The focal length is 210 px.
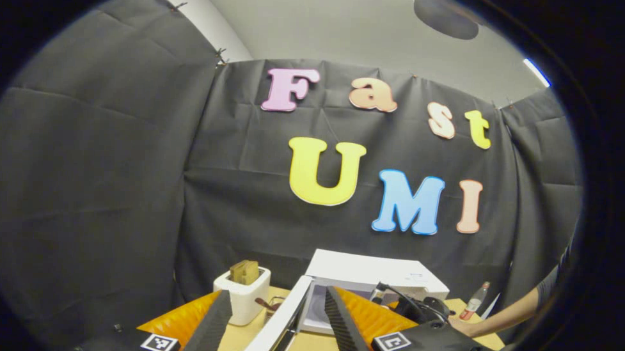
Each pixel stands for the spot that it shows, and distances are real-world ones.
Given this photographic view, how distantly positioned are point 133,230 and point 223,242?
16.91 inches

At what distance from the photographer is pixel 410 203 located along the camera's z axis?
87.5 cm

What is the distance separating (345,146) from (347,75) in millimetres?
522

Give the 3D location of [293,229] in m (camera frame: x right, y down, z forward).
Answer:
(-0.081, 0.267, 0.867)

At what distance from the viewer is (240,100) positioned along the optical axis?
3.273 ft

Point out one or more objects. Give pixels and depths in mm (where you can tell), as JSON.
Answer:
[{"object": "white holder", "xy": [243, 295], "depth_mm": 460}, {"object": "forearm", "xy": [508, 314]}, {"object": "open door", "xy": [272, 343], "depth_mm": 203}, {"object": "small bottle", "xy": [473, 298]}, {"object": "microwave", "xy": [374, 273], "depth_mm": 525}]

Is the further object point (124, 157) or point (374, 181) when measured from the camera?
point (374, 181)

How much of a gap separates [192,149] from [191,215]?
375 mm

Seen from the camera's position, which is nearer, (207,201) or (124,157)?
(124,157)

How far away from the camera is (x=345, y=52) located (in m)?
1.878

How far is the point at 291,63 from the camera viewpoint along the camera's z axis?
108.2 cm

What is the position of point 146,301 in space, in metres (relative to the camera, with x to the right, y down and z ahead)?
(-0.700, 0.601, 0.495)

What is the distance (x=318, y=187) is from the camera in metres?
0.900

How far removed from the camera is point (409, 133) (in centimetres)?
94.5

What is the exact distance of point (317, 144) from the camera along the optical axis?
0.937m

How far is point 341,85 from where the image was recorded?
1.028 meters

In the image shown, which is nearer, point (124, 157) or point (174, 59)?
point (124, 157)

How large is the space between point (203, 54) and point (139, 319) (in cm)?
159.7
